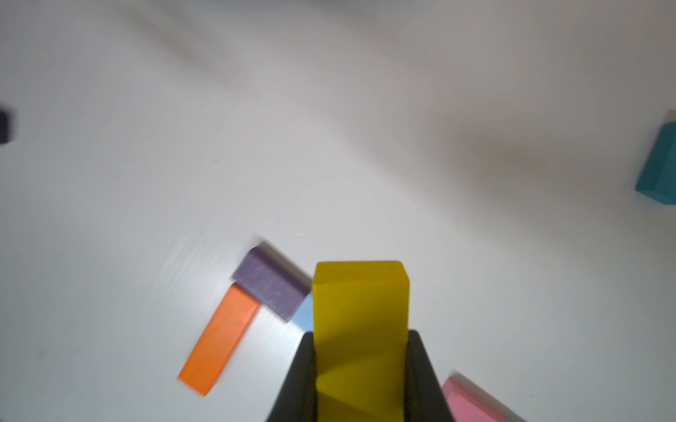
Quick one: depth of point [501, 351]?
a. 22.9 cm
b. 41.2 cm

a. 22.9 cm

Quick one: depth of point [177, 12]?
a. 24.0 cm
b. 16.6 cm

a. 24.0 cm

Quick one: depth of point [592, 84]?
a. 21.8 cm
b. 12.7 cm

a. 21.8 cm

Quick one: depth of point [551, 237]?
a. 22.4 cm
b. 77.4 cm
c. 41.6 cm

a. 22.4 cm

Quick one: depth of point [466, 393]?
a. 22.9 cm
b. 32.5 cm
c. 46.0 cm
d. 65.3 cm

a. 22.9 cm

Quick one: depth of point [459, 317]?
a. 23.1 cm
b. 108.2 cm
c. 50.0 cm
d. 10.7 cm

a. 23.1 cm

